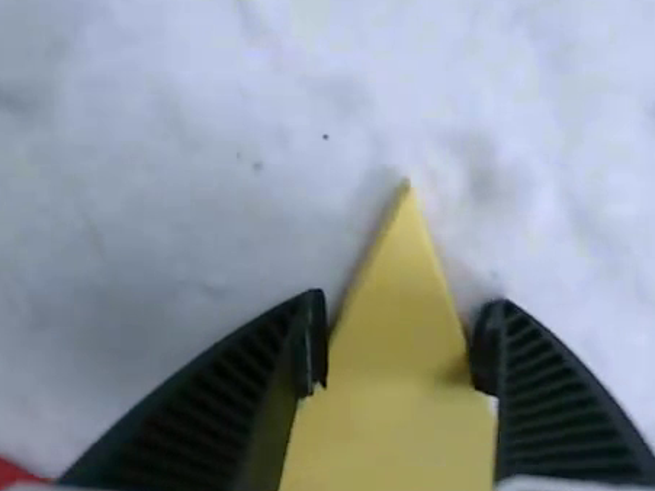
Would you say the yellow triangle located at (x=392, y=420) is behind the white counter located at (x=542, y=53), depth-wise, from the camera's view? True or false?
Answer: True
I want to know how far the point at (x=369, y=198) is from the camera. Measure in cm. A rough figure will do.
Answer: 12 cm
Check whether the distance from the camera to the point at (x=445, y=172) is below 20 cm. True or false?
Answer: True
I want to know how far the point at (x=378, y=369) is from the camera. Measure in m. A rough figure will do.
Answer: 0.13 m
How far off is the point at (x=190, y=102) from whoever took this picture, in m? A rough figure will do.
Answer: 0.11 m
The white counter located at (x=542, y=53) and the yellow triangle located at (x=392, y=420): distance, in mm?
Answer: 73 mm
